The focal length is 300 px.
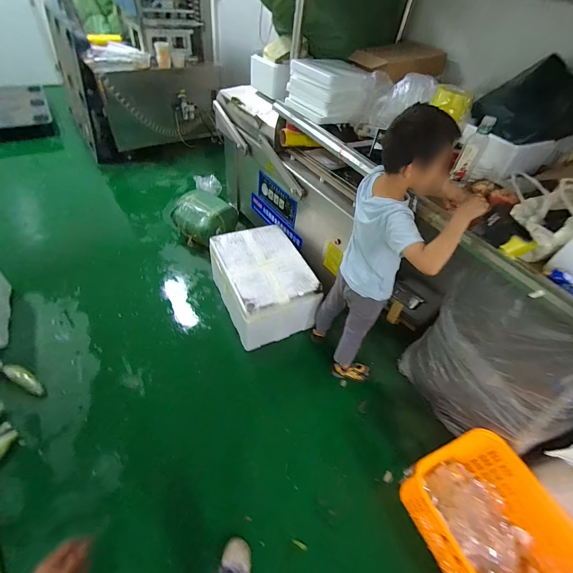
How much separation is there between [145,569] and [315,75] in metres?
2.134

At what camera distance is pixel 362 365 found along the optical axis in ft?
5.224

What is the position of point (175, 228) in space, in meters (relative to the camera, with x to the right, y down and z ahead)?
(-0.798, -0.415, 2.150)

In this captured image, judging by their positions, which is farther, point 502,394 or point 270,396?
point 270,396

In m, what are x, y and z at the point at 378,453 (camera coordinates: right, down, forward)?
(0.462, 0.841, 1.500)

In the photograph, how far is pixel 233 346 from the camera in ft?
5.557

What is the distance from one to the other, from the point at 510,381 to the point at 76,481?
167.3cm

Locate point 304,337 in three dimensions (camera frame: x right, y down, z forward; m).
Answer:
(0.107, 0.295, 1.742)

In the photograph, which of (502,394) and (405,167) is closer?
(405,167)

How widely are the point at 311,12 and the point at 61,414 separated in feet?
7.455

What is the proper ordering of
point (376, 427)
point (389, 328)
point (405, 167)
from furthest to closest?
point (389, 328)
point (376, 427)
point (405, 167)

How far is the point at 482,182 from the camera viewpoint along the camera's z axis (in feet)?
3.811

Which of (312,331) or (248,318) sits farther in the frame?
(312,331)

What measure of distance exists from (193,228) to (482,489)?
6.865 feet

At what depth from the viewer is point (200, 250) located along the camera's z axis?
215.9cm

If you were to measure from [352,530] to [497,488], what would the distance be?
62.0 centimetres

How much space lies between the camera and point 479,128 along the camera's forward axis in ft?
3.505

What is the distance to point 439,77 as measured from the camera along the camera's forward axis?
4.908ft

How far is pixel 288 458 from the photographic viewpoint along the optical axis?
131.4cm

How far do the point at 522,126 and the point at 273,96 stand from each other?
1.136 m

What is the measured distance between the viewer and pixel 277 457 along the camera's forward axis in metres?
1.348

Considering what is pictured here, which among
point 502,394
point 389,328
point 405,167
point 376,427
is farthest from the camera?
point 389,328

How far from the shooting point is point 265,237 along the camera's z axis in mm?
1805
